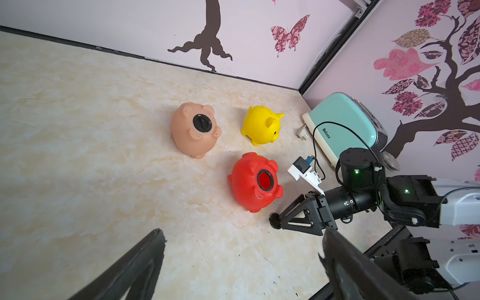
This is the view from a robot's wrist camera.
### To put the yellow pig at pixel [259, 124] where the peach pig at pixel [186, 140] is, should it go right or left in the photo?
left

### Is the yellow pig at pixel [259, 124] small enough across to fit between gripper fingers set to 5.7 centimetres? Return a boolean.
false

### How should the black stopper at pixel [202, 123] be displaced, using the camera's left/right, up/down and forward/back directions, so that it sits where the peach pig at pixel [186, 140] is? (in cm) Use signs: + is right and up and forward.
[-3, -4, -1]

